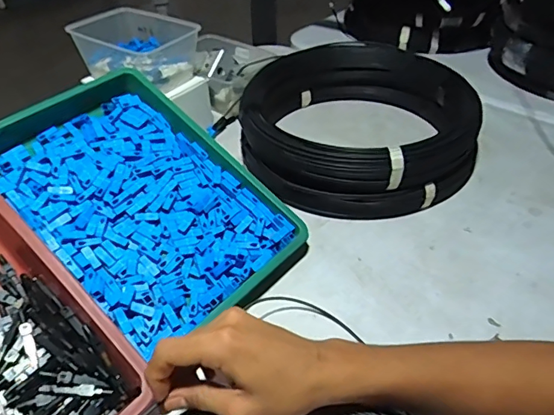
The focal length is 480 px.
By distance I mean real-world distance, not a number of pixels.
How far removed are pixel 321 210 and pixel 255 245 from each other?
0.12 metres

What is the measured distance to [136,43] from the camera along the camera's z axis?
27.85 inches

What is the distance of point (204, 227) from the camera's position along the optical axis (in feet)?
1.70

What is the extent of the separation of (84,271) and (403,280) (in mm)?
325

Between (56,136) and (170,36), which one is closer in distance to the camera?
(56,136)

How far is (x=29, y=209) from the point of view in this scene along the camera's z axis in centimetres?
47.9

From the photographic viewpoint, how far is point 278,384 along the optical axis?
1.035ft

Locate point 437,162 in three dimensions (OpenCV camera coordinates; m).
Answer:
(0.190, -0.053, 0.575)

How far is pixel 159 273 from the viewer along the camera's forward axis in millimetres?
477

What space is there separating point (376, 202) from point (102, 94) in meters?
0.36

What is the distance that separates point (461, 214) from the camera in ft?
1.89

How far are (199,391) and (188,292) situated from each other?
0.514 ft

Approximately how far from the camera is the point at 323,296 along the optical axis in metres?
0.50

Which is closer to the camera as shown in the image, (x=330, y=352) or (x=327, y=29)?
(x=330, y=352)

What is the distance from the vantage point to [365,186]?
55.3 centimetres

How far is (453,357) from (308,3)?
105.4 centimetres

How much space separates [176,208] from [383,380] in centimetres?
29.1

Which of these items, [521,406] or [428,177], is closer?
[521,406]

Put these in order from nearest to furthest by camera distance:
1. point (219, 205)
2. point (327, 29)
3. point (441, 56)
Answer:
point (219, 205), point (441, 56), point (327, 29)

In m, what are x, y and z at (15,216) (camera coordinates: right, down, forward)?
(-0.242, 0.009, 0.431)

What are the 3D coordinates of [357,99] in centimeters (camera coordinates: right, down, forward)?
(13.1, -17.5, 78.1)

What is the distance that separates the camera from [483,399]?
33.9 centimetres

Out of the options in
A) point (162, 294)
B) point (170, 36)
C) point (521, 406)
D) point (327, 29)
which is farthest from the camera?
point (327, 29)
